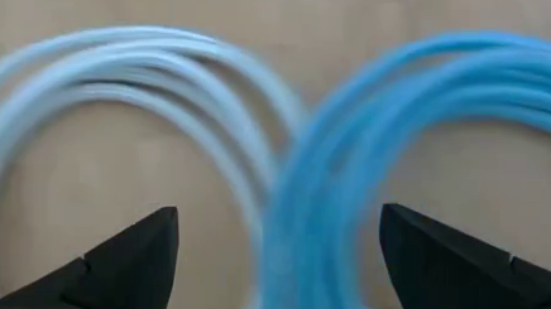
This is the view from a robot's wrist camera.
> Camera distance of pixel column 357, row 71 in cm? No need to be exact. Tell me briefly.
The depth of pixel column 357, row 71 is 15 cm.
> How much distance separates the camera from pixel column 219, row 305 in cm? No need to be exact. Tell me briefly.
The scene depth at pixel column 219, row 305 is 14 cm.
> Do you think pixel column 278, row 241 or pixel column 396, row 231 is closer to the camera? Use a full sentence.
In the depth comparison of pixel column 278, row 241 and pixel column 396, row 231, the closer one is pixel column 396, row 231.
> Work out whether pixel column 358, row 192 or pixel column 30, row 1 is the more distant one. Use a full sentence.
Given pixel column 358, row 192 and pixel column 30, row 1, the farther one from the lens is pixel column 30, row 1.
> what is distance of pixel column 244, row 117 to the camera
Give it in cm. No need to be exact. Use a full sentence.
The camera sees pixel column 244, row 117 at a depth of 14 cm.
